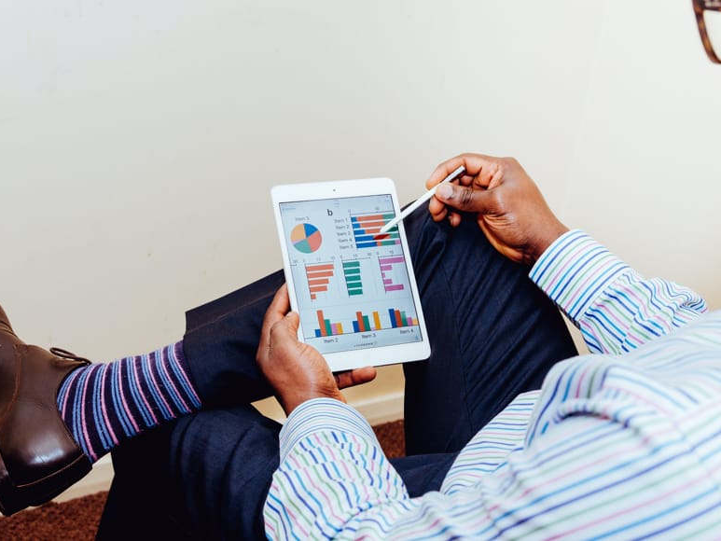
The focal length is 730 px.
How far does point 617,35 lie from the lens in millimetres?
1229

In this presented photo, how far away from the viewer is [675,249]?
1.22 m

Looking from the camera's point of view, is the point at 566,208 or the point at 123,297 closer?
the point at 123,297

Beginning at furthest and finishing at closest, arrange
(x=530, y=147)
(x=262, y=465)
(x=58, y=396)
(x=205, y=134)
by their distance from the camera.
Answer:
(x=530, y=147) > (x=205, y=134) > (x=58, y=396) > (x=262, y=465)

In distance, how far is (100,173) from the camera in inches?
39.2

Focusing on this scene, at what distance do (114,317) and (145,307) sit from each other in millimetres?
48

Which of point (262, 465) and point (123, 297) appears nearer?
point (262, 465)

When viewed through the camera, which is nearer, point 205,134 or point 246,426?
point 246,426

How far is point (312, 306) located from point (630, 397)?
0.50m

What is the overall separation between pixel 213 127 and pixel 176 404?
416mm

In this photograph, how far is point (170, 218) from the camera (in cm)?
107

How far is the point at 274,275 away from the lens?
0.92 m

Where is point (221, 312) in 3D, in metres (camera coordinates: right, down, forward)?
(-0.17, 0.05, 0.88)

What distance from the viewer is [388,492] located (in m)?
0.59

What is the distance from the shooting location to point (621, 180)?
128 centimetres

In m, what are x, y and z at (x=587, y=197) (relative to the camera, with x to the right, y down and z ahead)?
(0.42, -0.14, 1.35)

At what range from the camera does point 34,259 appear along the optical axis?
1005 mm

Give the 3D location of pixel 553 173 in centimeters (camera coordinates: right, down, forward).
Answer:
(36, -18, 134)

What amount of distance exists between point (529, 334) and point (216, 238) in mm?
521

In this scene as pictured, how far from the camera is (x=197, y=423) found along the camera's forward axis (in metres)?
0.75

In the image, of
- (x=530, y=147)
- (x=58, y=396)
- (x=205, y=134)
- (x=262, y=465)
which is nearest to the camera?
(x=262, y=465)

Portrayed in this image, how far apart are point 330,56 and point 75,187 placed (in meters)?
0.40

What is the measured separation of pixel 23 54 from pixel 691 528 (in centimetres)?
88
